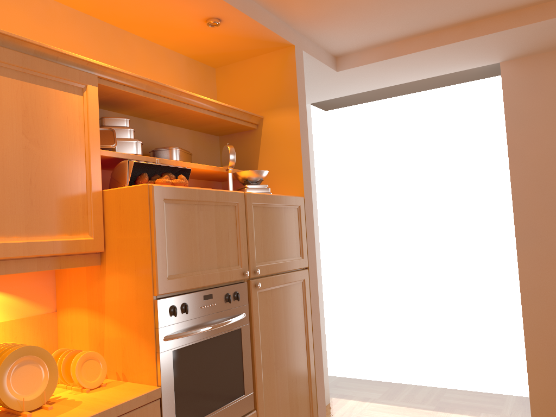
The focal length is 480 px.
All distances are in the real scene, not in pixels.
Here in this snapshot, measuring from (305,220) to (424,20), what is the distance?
1383mm

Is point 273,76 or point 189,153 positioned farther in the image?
point 273,76

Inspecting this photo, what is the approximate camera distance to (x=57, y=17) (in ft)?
7.18

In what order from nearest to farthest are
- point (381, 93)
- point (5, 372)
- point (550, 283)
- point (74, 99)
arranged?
point (5, 372), point (74, 99), point (550, 283), point (381, 93)

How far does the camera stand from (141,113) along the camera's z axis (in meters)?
2.47

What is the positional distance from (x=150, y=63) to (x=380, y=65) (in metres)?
1.55

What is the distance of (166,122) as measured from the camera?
2.69 metres

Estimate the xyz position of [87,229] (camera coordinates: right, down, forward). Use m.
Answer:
(-0.73, 0.08, 1.85)

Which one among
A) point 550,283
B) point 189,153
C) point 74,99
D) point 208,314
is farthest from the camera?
point 550,283

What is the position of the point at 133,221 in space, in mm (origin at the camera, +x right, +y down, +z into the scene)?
(-548, 51, 1830)

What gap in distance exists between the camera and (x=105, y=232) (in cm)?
191

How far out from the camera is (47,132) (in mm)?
1744

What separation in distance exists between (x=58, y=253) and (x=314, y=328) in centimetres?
154

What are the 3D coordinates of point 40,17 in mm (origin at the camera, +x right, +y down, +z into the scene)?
(-1043, -840, 2114)

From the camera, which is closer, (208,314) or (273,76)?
(208,314)

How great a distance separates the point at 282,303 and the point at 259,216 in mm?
486

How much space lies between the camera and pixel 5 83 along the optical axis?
5.34 feet

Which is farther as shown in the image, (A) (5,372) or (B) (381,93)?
(B) (381,93)

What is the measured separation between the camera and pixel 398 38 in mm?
3105

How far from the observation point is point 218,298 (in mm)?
2067

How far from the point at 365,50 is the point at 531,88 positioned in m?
1.16

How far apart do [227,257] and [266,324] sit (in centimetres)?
45

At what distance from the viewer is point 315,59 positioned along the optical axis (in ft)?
10.3
